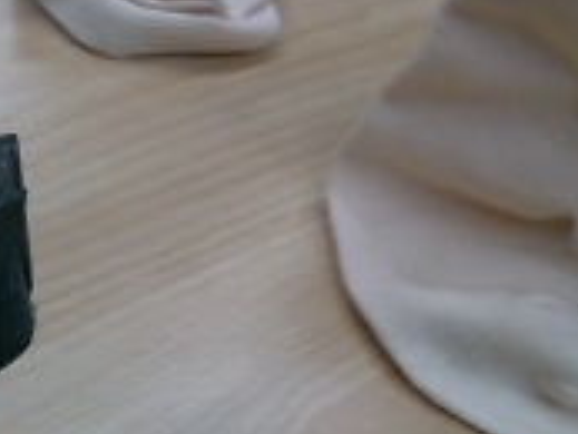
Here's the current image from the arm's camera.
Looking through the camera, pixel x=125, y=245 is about 178 mm away.
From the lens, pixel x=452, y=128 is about 192 mm away.
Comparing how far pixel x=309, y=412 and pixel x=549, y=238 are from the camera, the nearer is pixel x=309, y=412.
